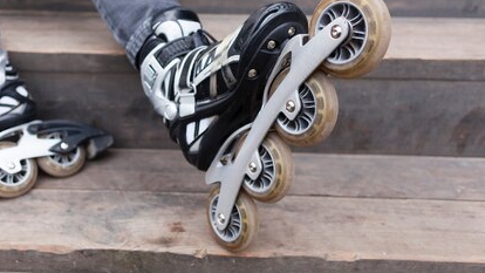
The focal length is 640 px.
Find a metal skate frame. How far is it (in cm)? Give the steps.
Location: (268, 114)
Edge pixels: (214, 219), (336, 18)
Span in the image = √((336 - 214)² + (219 - 18)²) = 235 px
Actual span ≈ 21.3 cm
Distance = focal length × actual span / span in the image = 640 × 21.3 / 235 = 58.0 cm
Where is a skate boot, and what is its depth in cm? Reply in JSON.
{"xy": [258, 95], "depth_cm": 62.1}
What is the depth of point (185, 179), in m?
0.79
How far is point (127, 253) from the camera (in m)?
0.67
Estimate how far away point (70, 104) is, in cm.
87.0
